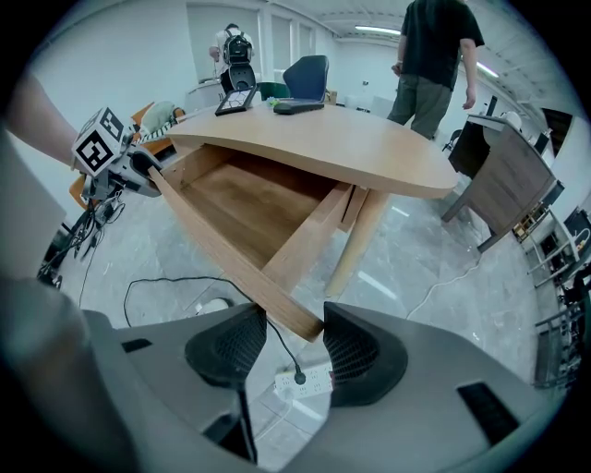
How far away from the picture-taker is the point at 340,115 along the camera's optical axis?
270mm

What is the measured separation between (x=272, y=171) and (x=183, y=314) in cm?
60.0

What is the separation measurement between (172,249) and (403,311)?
3.475 ft

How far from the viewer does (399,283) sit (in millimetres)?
474

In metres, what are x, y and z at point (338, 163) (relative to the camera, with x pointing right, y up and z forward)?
(0.039, 0.063, 0.112)

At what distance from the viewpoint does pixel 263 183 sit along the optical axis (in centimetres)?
23.5

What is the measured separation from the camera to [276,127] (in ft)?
0.592

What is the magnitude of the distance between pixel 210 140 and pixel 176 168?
0.334 feet

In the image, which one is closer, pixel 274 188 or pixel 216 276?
pixel 274 188

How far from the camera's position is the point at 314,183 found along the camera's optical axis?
8.98 inches

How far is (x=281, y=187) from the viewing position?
0.739 ft

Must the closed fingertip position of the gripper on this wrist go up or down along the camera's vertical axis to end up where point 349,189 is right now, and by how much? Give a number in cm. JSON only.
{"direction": "up", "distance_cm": 10.6}

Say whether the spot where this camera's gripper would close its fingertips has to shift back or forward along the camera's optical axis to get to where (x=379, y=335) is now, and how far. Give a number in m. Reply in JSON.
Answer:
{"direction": "back", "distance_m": 0.054}

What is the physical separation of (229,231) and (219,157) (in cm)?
22.3

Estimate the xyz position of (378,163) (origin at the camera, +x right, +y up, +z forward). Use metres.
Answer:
(0.082, 0.069, 0.116)

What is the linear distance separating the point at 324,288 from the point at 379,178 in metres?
0.449

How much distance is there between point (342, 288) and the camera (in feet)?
1.565

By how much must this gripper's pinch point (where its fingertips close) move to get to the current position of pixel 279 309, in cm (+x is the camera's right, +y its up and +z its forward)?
(-0.4, -0.3, -1.3)

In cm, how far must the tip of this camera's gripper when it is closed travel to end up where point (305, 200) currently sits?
14.6

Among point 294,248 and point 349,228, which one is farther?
point 349,228

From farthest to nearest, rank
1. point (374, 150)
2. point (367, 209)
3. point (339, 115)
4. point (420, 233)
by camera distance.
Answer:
point (420, 233)
point (339, 115)
point (367, 209)
point (374, 150)

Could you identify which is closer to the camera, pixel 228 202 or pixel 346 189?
pixel 346 189

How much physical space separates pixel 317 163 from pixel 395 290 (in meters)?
0.588

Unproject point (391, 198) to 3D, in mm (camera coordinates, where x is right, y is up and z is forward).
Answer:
(635, 234, 785)

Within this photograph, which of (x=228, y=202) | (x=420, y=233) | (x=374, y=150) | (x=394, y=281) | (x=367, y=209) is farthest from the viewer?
(x=420, y=233)

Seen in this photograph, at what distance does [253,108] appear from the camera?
35.3 cm

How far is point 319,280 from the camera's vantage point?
1.634ft
